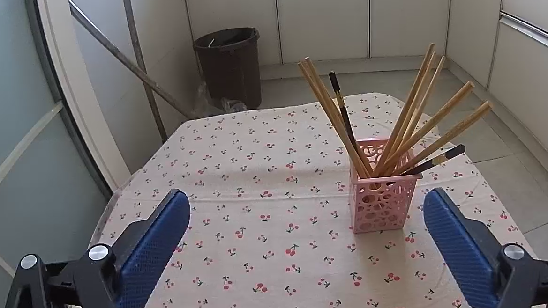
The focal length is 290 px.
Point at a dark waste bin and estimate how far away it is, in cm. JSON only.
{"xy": [228, 67], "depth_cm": 99.9}
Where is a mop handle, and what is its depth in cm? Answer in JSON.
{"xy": [127, 7], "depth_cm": 55.6}
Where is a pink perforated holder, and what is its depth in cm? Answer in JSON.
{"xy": [382, 202], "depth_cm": 31.2}
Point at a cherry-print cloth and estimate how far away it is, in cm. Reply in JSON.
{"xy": [260, 256], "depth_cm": 32.4}
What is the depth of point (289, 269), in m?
0.307
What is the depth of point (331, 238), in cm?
34.2
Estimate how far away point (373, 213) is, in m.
0.324
